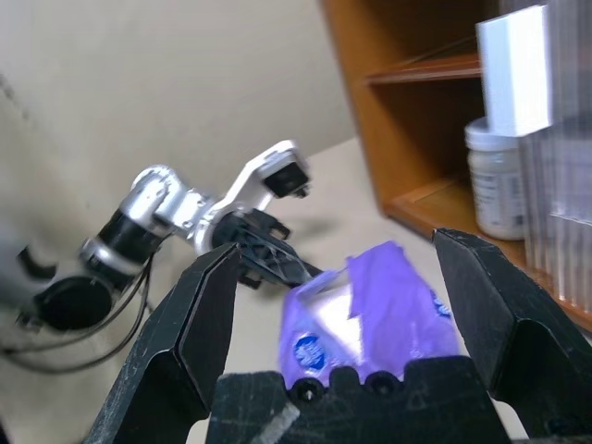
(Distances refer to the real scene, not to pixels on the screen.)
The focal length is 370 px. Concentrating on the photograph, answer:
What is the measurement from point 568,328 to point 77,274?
386mm

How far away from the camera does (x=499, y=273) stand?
0.076 meters

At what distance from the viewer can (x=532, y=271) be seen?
22.6 cm

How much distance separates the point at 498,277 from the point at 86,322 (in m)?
0.380

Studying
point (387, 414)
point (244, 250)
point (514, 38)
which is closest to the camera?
point (387, 414)

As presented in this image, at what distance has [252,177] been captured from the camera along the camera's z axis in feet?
1.075

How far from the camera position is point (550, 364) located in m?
0.062

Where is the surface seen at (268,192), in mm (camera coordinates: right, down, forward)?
(-25, -28, 350)

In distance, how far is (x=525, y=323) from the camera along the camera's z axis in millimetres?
65

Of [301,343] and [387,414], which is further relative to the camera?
[301,343]

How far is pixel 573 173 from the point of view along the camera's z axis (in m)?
0.178

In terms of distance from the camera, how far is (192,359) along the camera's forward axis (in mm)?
70

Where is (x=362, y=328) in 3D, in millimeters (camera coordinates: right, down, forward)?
(38, 61, 206)

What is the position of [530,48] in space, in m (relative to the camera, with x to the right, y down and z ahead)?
(0.112, -0.083, 0.170)

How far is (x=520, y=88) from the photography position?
17.6cm

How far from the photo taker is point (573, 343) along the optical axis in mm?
60

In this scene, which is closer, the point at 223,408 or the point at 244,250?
the point at 223,408

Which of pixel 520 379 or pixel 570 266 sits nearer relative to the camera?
pixel 520 379

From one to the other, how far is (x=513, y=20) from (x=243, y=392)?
198 millimetres

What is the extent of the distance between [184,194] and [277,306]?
0.459 feet

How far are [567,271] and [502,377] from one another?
0.554 ft

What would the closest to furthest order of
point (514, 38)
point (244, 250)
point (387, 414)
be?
point (387, 414) → point (514, 38) → point (244, 250)

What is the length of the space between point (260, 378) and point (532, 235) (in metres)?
0.214
